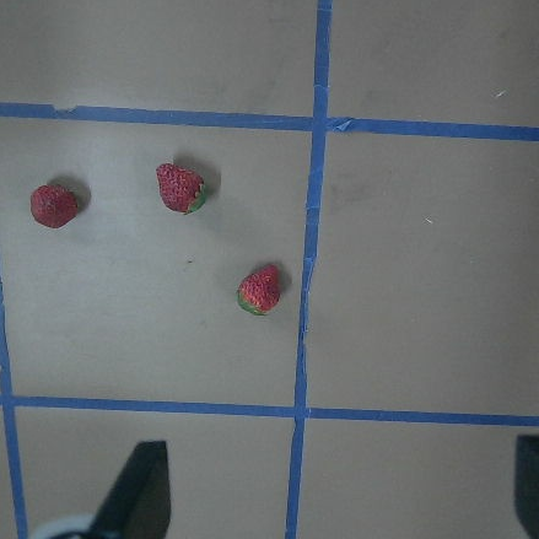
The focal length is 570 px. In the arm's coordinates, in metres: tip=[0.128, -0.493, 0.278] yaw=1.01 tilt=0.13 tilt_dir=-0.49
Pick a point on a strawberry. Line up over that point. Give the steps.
Strawberry: pixel (183, 189)
Going straight down, the gripper lands at: (311, 238)
Error right in the picture ≈ -0.089 m
Error up in the picture ≈ 0.043 m
Picture right, in the arm's axes = (cos(yaw), sin(yaw)) = (cos(1.01), sin(1.01)) = (0.532, 0.847)
Picture up, in the arm's axes = (-sin(yaw), cos(yaw)) = (-0.847, 0.532)
Move = error right * picture right + error up * picture up = -0.089 * (0.532, 0.847) + 0.043 * (-0.847, 0.532) = (-0.084, -0.053) m
Target = tip + move = (0.128, -0.493) + (-0.084, -0.053) = (0.044, -0.546) m
Length of the move = sqrt((-0.084)^2 + (-0.053)^2) = 0.099 m
Lined up before moving (within 0.02 m)? 0.099 >= 0.02, so no
